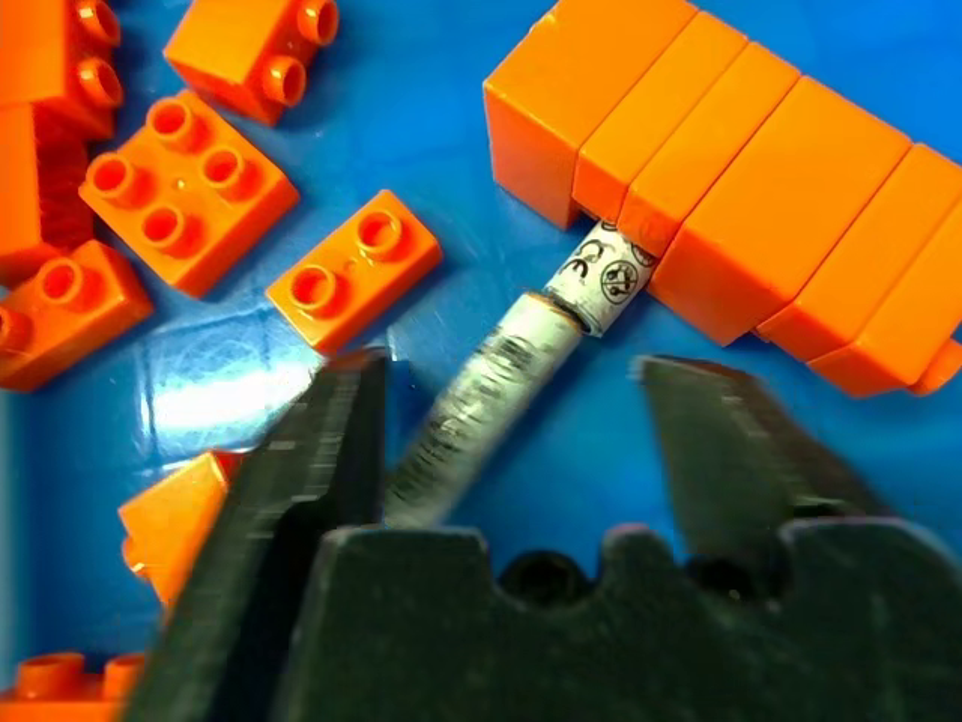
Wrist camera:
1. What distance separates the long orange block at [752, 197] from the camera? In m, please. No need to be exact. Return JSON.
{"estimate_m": 0.09}
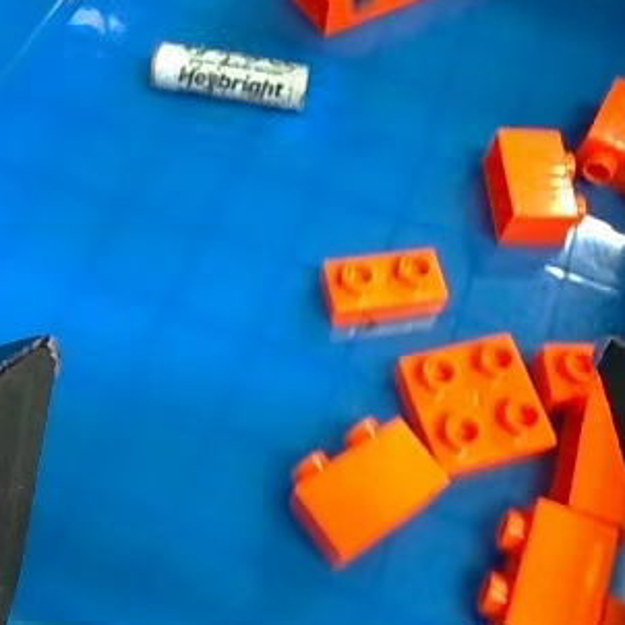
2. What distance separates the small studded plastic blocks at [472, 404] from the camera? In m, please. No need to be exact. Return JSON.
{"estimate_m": 0.18}
